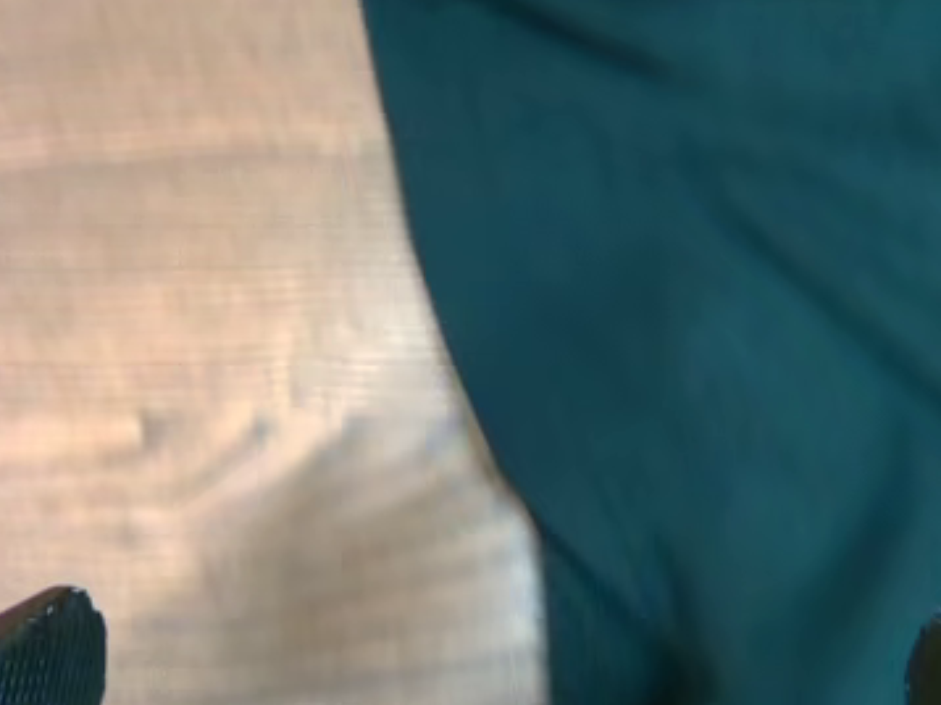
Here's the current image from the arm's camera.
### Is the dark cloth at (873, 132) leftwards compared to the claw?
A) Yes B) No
B)

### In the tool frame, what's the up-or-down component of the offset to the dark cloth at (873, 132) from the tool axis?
11 mm up

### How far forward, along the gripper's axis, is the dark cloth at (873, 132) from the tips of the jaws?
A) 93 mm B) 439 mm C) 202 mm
C)

